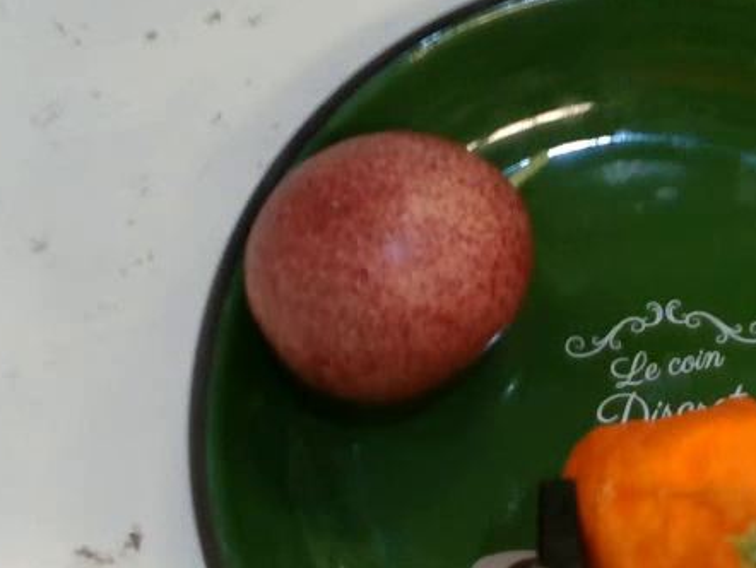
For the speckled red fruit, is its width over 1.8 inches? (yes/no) Yes
